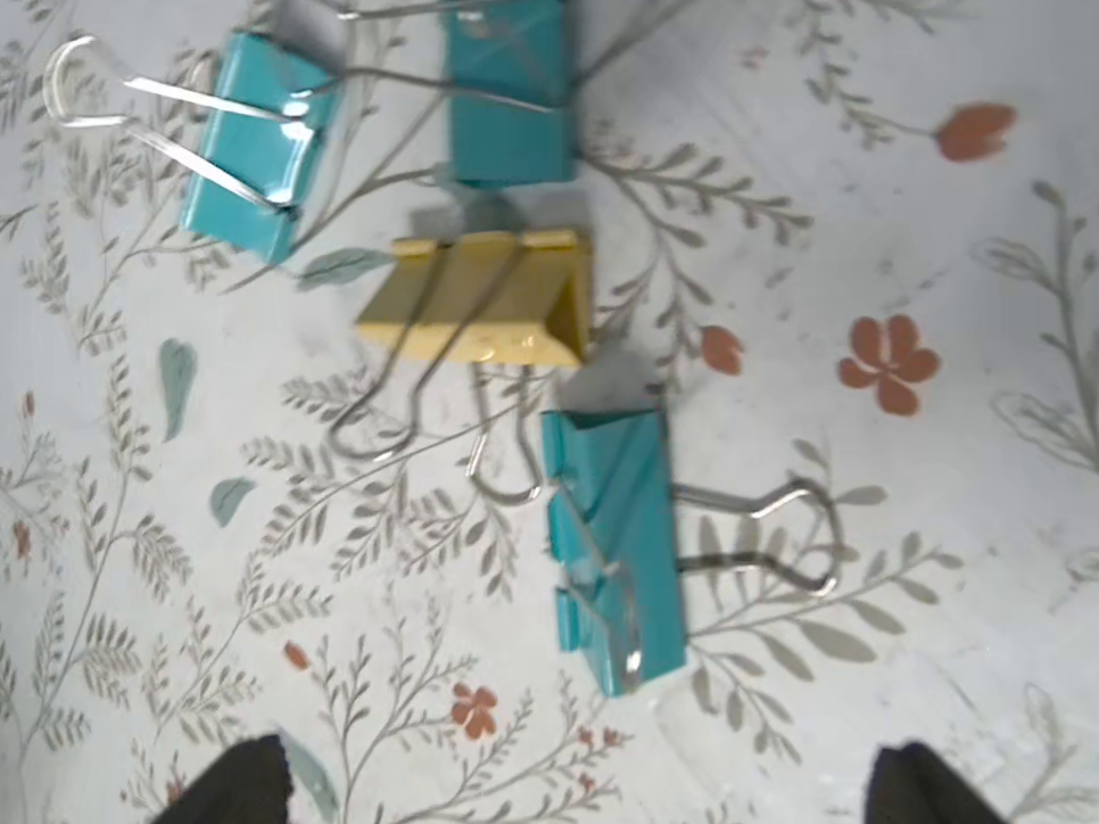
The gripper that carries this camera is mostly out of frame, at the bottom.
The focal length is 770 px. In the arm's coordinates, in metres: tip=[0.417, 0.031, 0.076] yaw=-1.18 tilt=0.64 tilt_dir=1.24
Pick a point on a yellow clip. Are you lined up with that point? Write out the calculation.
Yellow clip: at (485, 314)
Where the gripper would land if lowered straight down: (754, 596)
Error right in the picture ≈ -0.051 m
Error up in the picture ≈ 0.053 m
Picture right, in the arm's axes = (cos(yaw), sin(yaw)) = (cos(-1.18), sin(-1.18)) = (0.381, -0.925)
Picture up, in the arm's axes = (-sin(yaw), cos(yaw)) = (0.925, 0.381)
Move = error right * picture right + error up * picture up = -0.051 * (0.381, -0.925) + 0.053 * (0.925, 0.381) = (0.030, 0.067) m
New position = tip + move = (0.417, 0.031) + (0.030, 0.067) = (0.447, 0.098) m
Length of the move = sqrt(0.030^2 + 0.067^2) = 0.073 m
Lined up (within 0.02 m)? 0.073 >= 0.02, so no
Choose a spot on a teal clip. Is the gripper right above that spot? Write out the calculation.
Teal clip: at (606, 546)
Where the gripper would land if lowered straight down: (754, 596)
Error right in the picture ≈ -0.025 m
Error up in the picture ≈ 0.010 m
Picture right, in the arm's axes = (cos(yaw), sin(yaw)) = (cos(-1.18), sin(-1.18)) = (0.381, -0.925)
Picture up, in the arm's axes = (-sin(yaw), cos(yaw)) = (0.925, 0.381)
Move = error right * picture right + error up * picture up = -0.025 * (0.381, -0.925) + 0.010 * (0.925, 0.381) = (0.000, 0.027) m
New position = tip + move = (0.417, 0.031) + (0.000, 0.027) = (0.417, 0.058) m
Length of the move = sqrt(0.000^2 + 0.027^2) = 0.027 m
Lined up (within 0.02 m)? 0.027 >= 0.02, so no
